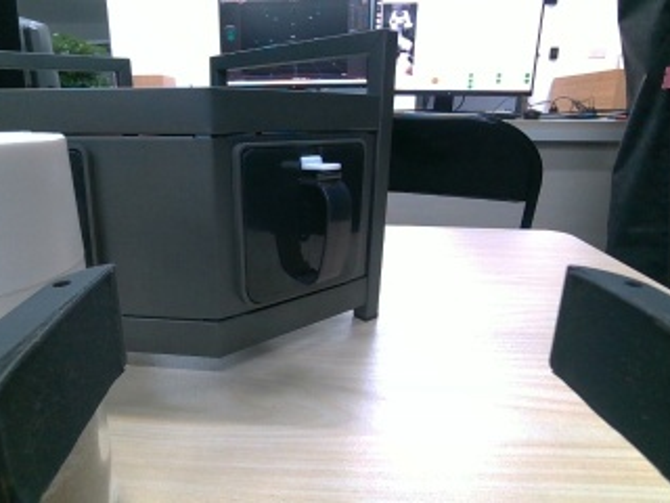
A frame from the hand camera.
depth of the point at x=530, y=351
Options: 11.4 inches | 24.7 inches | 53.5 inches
11.4 inches
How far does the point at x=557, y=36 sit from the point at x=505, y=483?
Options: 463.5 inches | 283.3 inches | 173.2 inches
173.2 inches
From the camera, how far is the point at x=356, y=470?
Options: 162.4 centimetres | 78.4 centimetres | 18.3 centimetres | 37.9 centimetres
18.3 centimetres
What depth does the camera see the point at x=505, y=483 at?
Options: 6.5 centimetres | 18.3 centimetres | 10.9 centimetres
18.3 centimetres
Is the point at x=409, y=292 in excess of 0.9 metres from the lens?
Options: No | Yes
No
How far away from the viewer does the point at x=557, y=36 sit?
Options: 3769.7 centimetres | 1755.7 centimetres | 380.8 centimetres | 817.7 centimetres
380.8 centimetres
